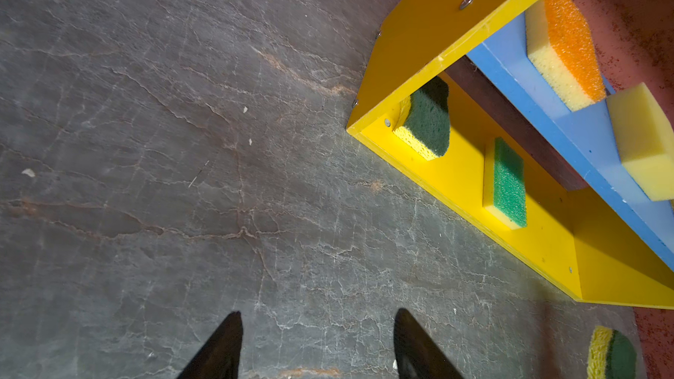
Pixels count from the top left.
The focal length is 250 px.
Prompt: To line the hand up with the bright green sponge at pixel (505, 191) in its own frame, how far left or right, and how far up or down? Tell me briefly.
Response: Shift 26.6 cm right and 8.6 cm down.

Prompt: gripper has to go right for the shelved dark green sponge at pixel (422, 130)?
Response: yes

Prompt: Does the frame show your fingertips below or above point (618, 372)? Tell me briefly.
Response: In the frame, the fingertips are above point (618, 372).

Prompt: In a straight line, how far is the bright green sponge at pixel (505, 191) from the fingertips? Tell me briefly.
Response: 37.3 cm away.

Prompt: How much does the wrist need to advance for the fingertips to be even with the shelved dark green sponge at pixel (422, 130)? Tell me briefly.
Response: Around 22.7 cm forward.

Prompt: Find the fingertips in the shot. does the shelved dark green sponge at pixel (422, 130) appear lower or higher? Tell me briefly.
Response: The shelved dark green sponge at pixel (422, 130) is higher in the shot.

